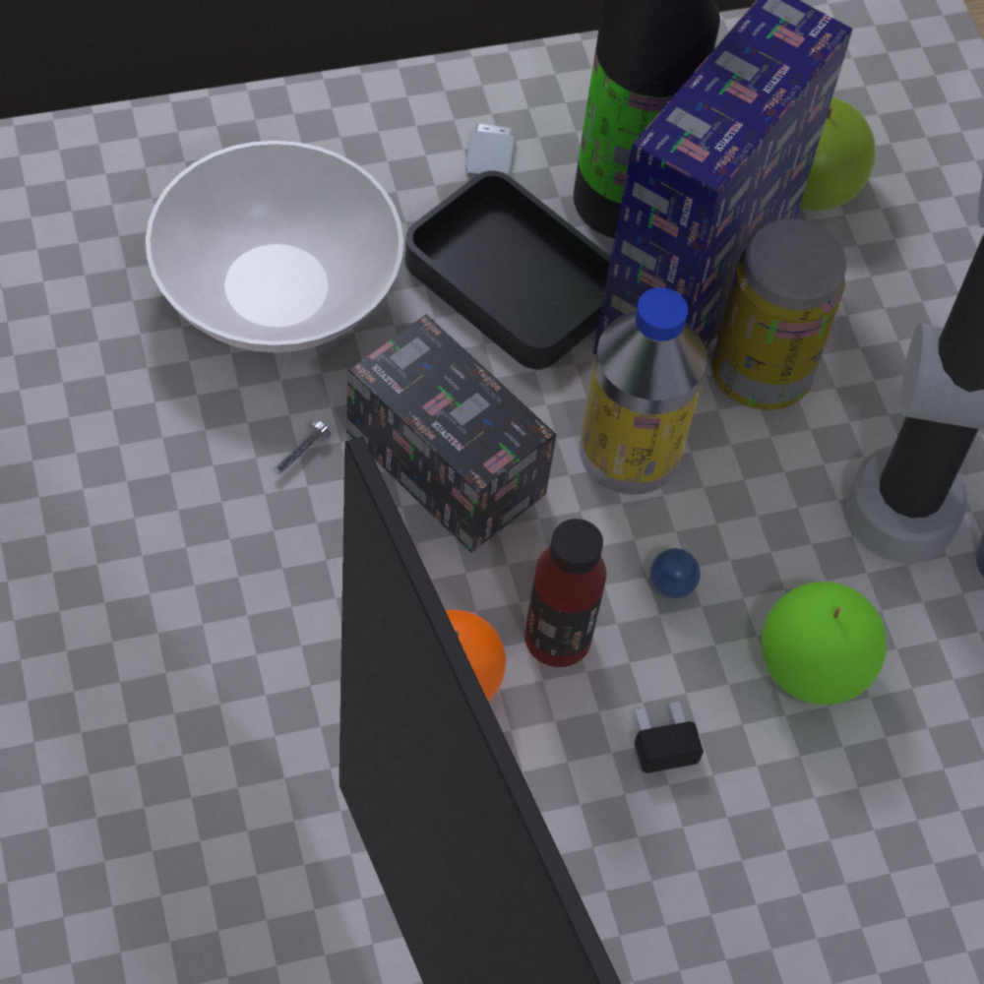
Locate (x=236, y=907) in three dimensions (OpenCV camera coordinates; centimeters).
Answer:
(-14.7, 24.0, 124.5)

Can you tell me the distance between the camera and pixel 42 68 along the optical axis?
178.0 cm

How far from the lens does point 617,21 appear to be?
1.358m

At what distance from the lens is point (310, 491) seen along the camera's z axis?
1.393m

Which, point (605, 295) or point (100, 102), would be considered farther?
point (100, 102)

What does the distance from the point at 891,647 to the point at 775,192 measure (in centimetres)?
30.3

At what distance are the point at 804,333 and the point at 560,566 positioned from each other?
0.245 m

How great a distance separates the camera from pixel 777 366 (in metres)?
1.398

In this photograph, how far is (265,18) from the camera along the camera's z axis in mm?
1797

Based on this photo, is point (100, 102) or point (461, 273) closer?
point (461, 273)

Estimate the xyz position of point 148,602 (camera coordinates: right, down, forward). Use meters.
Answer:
(-0.214, 0.069, 1.343)

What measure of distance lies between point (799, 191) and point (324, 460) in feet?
1.215

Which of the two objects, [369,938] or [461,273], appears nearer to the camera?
[369,938]

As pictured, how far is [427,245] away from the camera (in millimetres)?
1498

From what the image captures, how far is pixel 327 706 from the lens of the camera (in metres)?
1.315

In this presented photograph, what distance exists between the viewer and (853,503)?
1.387 m

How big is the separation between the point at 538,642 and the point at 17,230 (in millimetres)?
476
